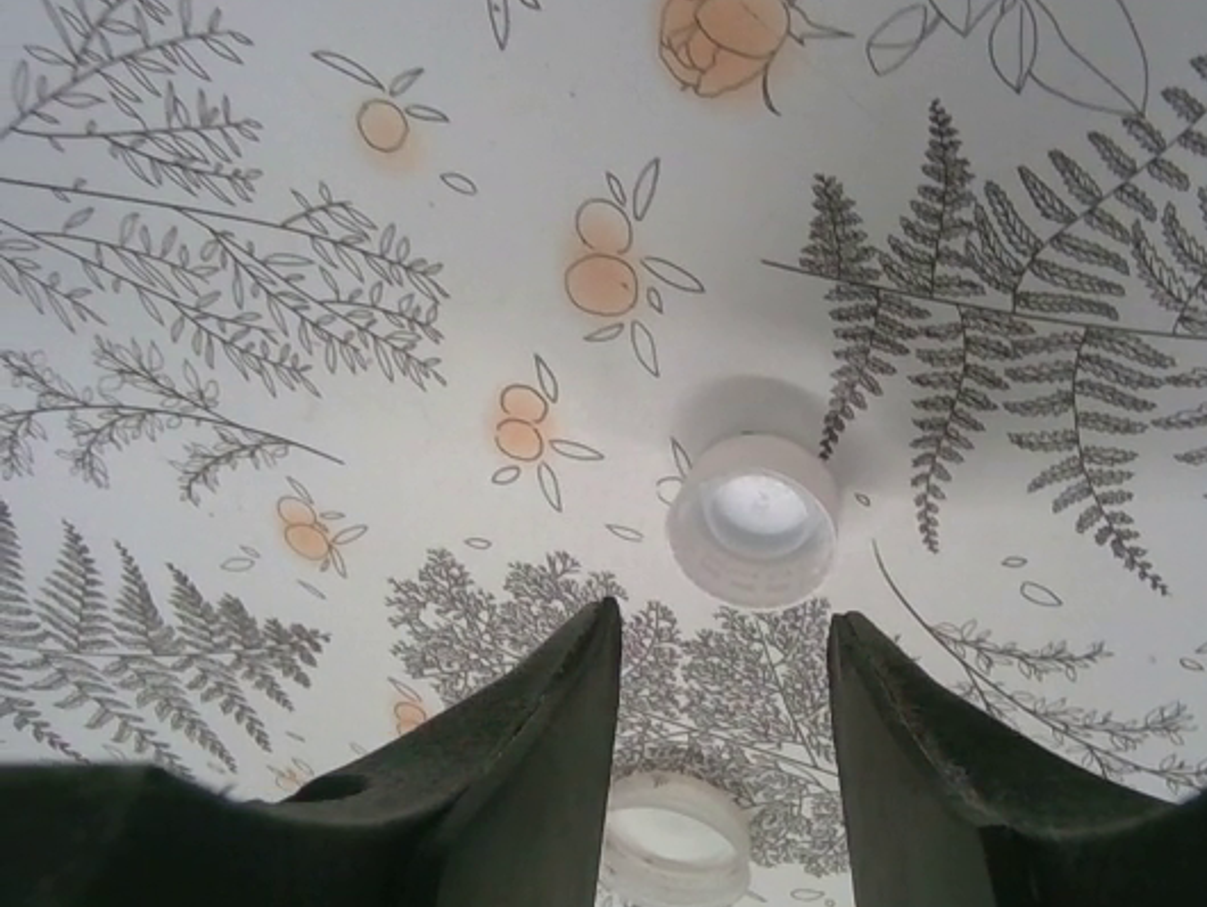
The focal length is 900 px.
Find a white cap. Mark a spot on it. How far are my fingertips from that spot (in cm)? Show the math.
Where the fingertips would meet: at (722, 624), depth ≈ 14.9 cm
White cap: at (757, 507), depth ≈ 17.1 cm
Forward = object depth - fingertip depth = 17.1 - 14.9 = 2.2 cm
Right of the fingertips ≈ 0.6 cm
Down from the fingertips ≈ -2.0 cm
Total distance = sqrt(forward^2 + right^2 + down^2) = sqrt(2.2^2 + 0.6^2 + (-2.0)^2) = 3.0 cm
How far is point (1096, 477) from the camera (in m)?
0.156
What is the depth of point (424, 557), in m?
0.194
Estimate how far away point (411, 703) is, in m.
0.220
